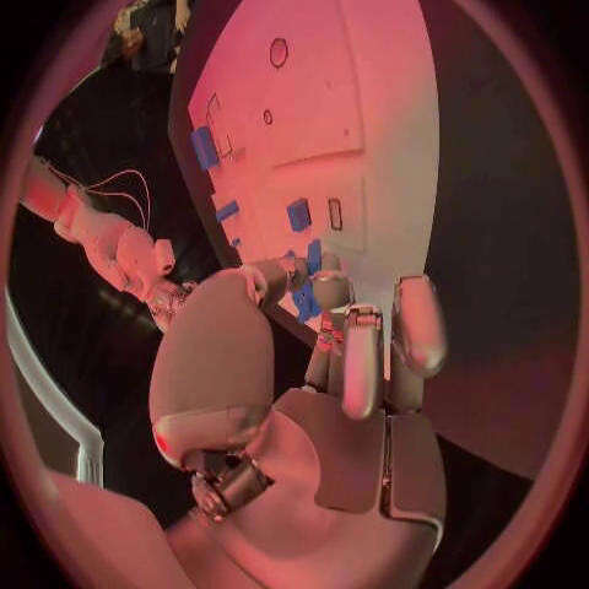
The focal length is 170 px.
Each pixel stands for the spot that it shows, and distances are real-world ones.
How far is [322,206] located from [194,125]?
33.0 cm

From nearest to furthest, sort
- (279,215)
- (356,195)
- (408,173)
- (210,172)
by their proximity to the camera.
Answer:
(408,173), (356,195), (279,215), (210,172)

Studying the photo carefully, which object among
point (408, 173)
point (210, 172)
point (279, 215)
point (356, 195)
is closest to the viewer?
point (408, 173)

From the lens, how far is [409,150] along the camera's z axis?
0.08 meters

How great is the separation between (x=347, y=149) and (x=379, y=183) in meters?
0.03

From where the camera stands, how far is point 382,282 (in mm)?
147

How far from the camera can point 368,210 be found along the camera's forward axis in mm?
121

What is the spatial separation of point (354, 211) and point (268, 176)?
11.4 centimetres

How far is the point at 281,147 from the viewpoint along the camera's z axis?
5.41 inches

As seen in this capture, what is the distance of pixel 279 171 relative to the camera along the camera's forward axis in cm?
16.4

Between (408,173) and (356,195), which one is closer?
(408,173)

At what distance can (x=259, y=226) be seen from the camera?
253 mm

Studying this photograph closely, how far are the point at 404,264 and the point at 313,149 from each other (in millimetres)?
108

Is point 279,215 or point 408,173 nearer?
point 408,173

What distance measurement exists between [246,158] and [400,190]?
19.1 centimetres

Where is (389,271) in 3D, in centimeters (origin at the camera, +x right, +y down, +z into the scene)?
(8.4, -1.7, 13.5)

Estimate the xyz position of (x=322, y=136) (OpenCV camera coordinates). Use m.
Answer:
(0.020, -0.098, 0.106)

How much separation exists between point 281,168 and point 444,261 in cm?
16.8

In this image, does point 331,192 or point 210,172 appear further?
point 210,172

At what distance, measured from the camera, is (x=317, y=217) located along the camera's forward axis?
0.511 ft

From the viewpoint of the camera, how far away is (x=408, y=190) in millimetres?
92

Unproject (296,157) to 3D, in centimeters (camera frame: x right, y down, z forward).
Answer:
(0.0, -10.0, 13.3)

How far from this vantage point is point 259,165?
0.18 metres
